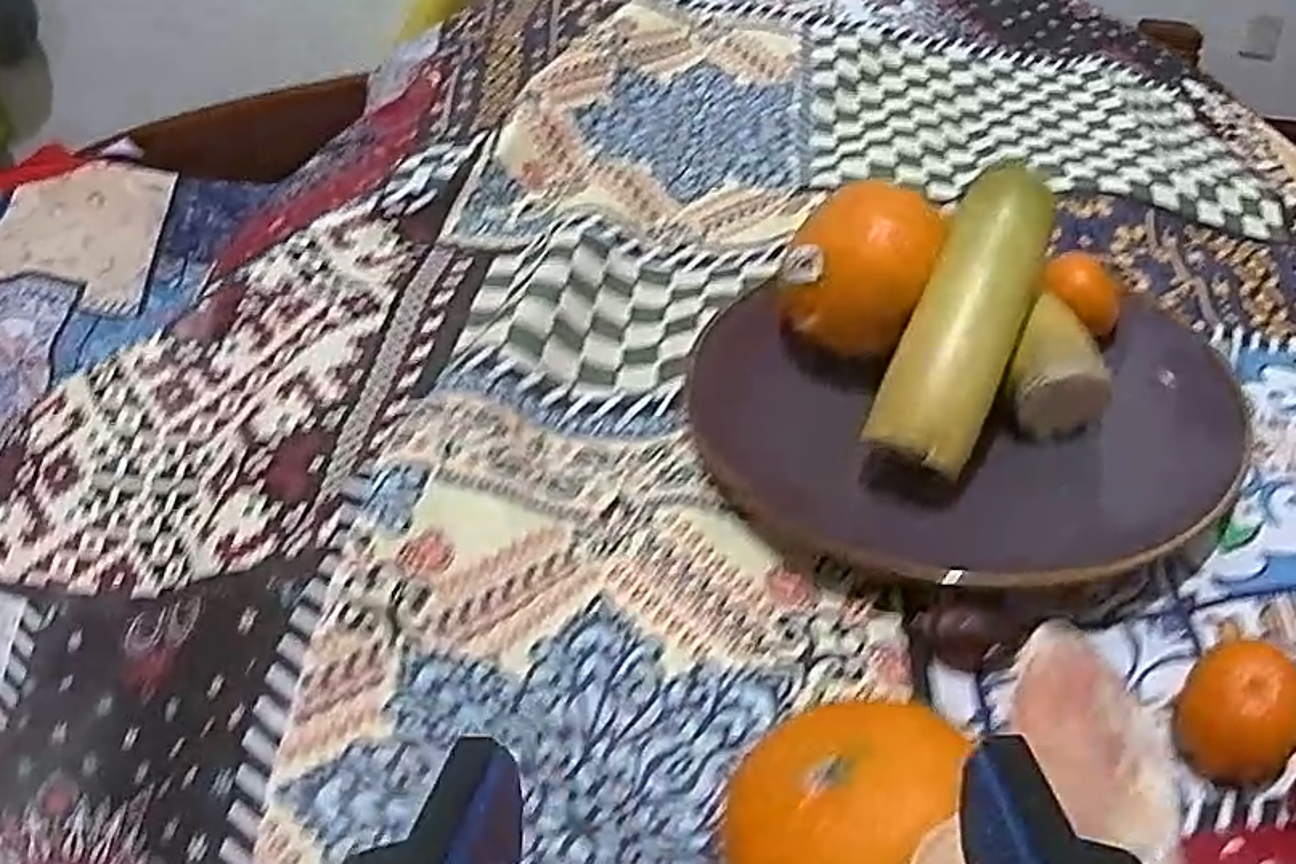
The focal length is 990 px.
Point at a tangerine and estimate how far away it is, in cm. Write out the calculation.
Pixel: (855, 273)
Edge pixels: (817, 345), (897, 186)
Size in the image = √((897 - 817)² + (345 - 186)²) = 178 px
Real size ≈ 6.3 cm
Depth = focal length × real size / size in the image = 990 × 6.3 / 178 = 35.0 cm
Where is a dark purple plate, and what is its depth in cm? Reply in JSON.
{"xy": [1113, 498], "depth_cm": 29.8}
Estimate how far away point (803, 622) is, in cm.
27.7
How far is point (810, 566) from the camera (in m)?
0.292
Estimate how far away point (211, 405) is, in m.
0.336
